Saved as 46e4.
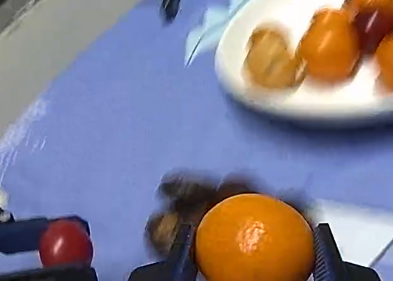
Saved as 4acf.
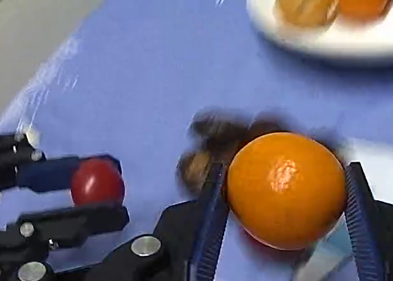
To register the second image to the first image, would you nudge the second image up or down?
Down
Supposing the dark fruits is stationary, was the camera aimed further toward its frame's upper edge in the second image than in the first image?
No
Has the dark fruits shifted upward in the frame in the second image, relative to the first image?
Yes
